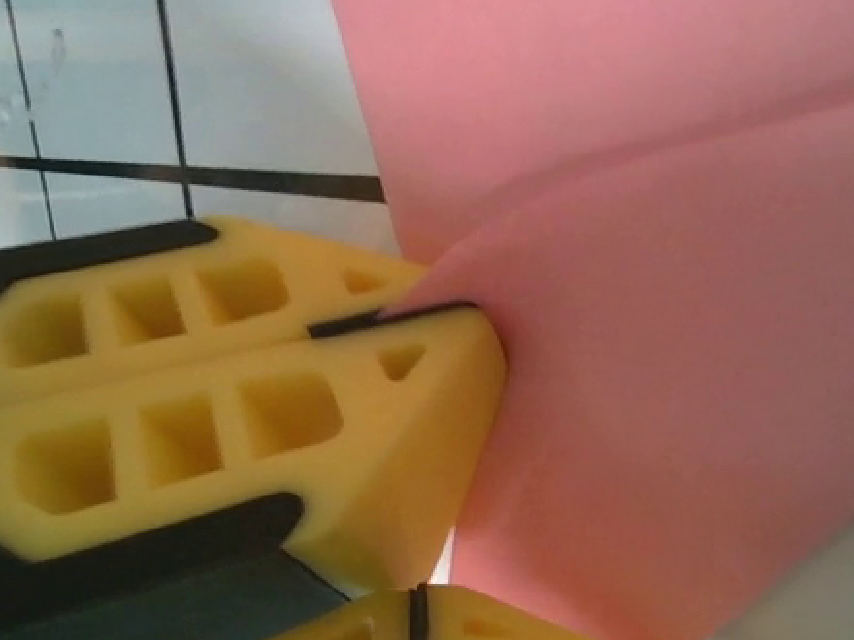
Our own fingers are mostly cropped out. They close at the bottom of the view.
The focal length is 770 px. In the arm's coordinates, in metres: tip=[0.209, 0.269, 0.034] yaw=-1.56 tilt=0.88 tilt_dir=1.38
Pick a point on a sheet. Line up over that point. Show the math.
Sheet: pixel (715, 262)
Where the gripper would land: (550, 555)
Error right in the picture ≈ 0.020 m
Error up in the picture ≈ 0.045 m
Picture right, in the arm's axes = (cos(yaw), sin(yaw)) = (cos(-1.56), sin(-1.56)) = (0.011, -1.000)
Picture up, in the arm's axes = (-sin(yaw), cos(yaw)) = (1.000, 0.011)
Move = error right × picture right + error up × picture up = 0.020 × (0.011, -1.000) + 0.045 × (1.000, 0.011) = (0.045, -0.020) m
New position = tip + move = (0.209, 0.269) + (0.045, -0.020) = (0.254, 0.249) m
Distance to move = √(0.045² + (-0.020)²) = 0.049 m
Lined up to begin with (within 0.02 m)? 0.049 ≥ 0.02, so no
